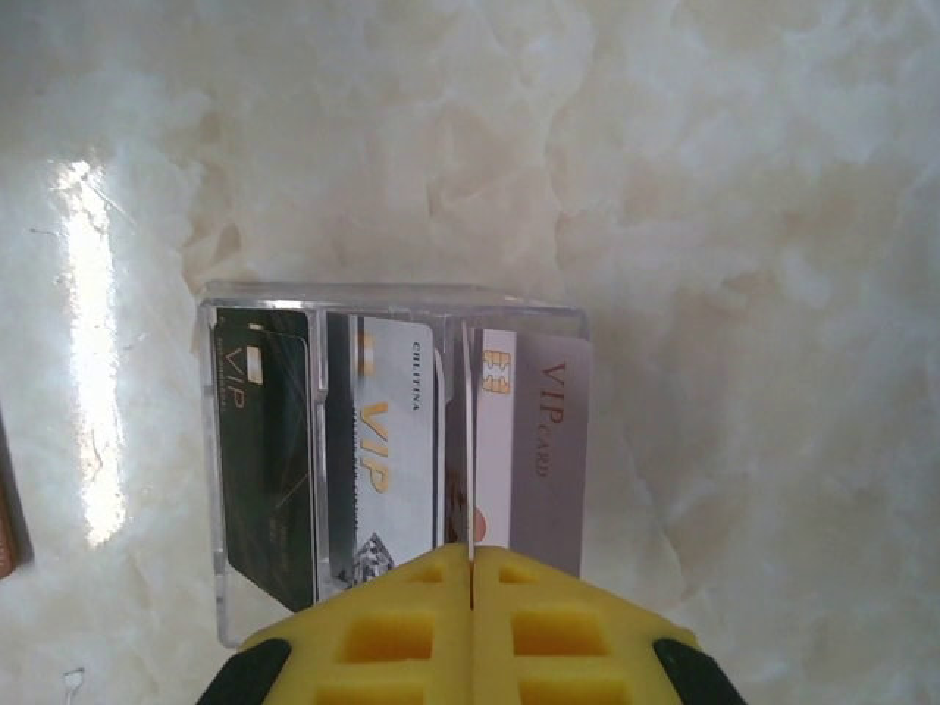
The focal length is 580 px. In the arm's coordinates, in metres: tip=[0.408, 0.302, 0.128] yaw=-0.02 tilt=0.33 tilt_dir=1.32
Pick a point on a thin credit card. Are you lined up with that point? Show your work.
Thin credit card: pixel (470, 441)
Spot straight below the gripper: (454, 466)
Error right in the picture ≈ 0.005 m
Error up in the picture ≈ 0.005 m
Picture right, in the arm's axes = (cos(yaw), sin(yaw)) = (cos(-0.02), sin(-0.02)) = (1.000, -0.020)
Picture up, in the arm's axes = (-sin(yaw), cos(yaw)) = (0.020, 1.000)
Move = error right * picture right + error up * picture up = 0.005 * (1.000, -0.020) + 0.005 * (0.020, 1.000) = (0.005, 0.005) m
Target = tip + move = (0.408, 0.302) + (0.005, 0.005) = (0.413, 0.307) m
Distance to move = sqrt(0.005^2 + 0.005^2) = 0.007 m
Lined up (within 0.02 m)? 0.007 < 0.02, so yes
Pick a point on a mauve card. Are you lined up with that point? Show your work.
Mauve card: pixel (551, 441)
Spot straight below the gripper: (454, 466)
Error right in the picture ≈ 0.025 m
Error up in the picture ≈ 0.006 m
Picture right, in the arm's axes = (cos(yaw), sin(yaw)) = (cos(-0.02), sin(-0.02)) = (1.000, -0.020)
Picture up, in the arm's axes = (-sin(yaw), cos(yaw)) = (0.020, 1.000)
Move = error right * picture right + error up * picture up = 0.025 * (1.000, -0.020) + 0.006 * (0.020, 1.000) = (0.025, 0.005) m
Target = tip + move = (0.408, 0.302) + (0.025, 0.005) = (0.433, 0.307) m
Distance to move = sqrt(0.025^2 + 0.005^2) = 0.025 m
Lined up (within 0.02 m)? 0.025 >= 0.02, so no
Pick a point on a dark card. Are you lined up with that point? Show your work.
Dark card: pixel (266, 456)
Spot straight below the gripper: (454, 466)
Error right in the picture ≈ -0.055 m
Error up in the picture ≈ -0.004 m
Picture right, in the arm's axes = (cos(yaw), sin(yaw)) = (cos(-0.02), sin(-0.02)) = (1.000, -0.020)
Picture up, in the arm's axes = (-sin(yaw), cos(yaw)) = (0.020, 1.000)
Move = error right * picture right + error up * picture up = -0.055 * (1.000, -0.020) + (-0.004) * (0.020, 1.000) = (-0.055, -0.003) m
Target = tip + move = (0.408, 0.302) + (-0.055, -0.003) = (0.353, 0.299) m
Distance to move = sqrt((-0.055)^2 + (-0.003)^2) = 0.055 m
Lined up (within 0.02 m)? 0.055 >= 0.02, so no
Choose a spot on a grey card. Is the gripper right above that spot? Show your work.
Grey card: pixel (394, 441)
Spot straight below the gripper: (454, 466)
Error right in the picture ≈ -0.016 m
Error up in the picture ≈ 0.005 m
Picture right, in the arm's axes = (cos(yaw), sin(yaw)) = (cos(-0.02), sin(-0.02)) = (1.000, -0.020)
Picture up, in the arm's axes = (-sin(yaw), cos(yaw)) = (0.020, 1.000)
Move = error right * picture right + error up * picture up = -0.016 * (1.000, -0.020) + 0.005 * (0.020, 1.000) = (-0.016, 0.005) m
Target = tip + move = (0.408, 0.302) + (-0.016, 0.005) = (0.392, 0.307) m
Distance to move = sqrt((-0.016)^2 + 0.005^2) = 0.017 m
Lined up (within 0.02 m)? 0.017 < 0.02, so yes
